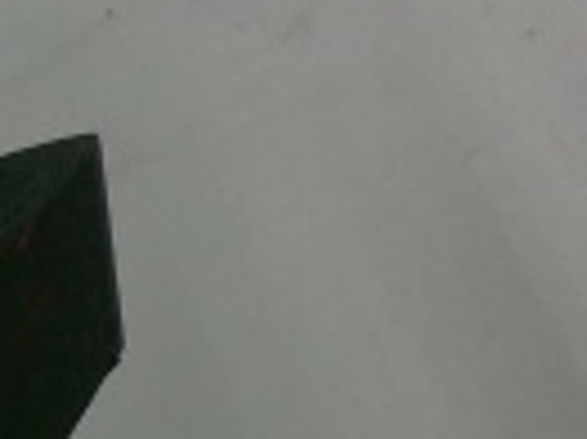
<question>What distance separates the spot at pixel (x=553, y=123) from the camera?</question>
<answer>0.217 m</answer>
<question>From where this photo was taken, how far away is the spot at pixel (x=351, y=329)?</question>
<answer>0.218 m</answer>
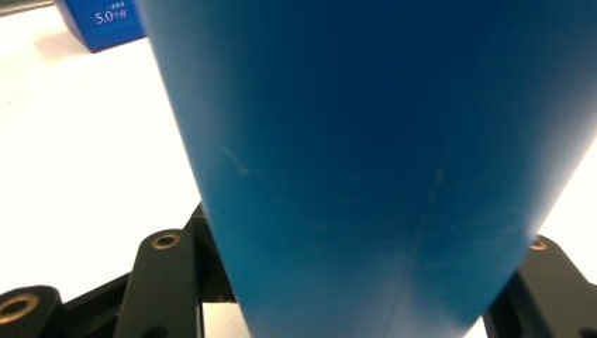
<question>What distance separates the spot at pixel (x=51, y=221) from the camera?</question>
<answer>0.174 m</answer>
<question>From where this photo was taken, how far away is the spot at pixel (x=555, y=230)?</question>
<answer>0.157 m</answer>
